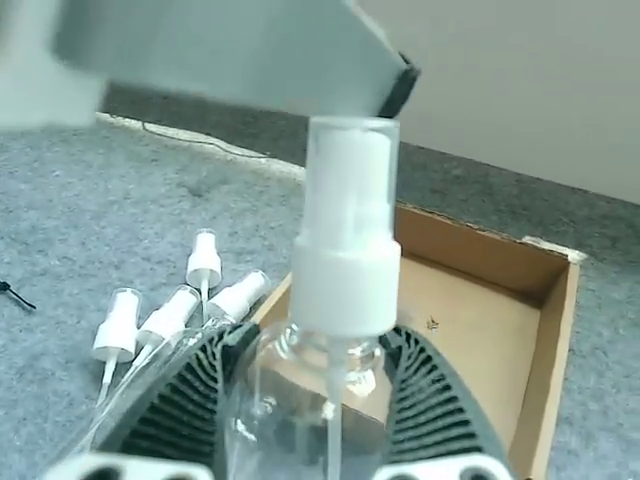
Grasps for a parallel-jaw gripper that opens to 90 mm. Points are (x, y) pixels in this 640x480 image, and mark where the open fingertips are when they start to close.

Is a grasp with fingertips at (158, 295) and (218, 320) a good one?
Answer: No

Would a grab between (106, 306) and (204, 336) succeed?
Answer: Yes

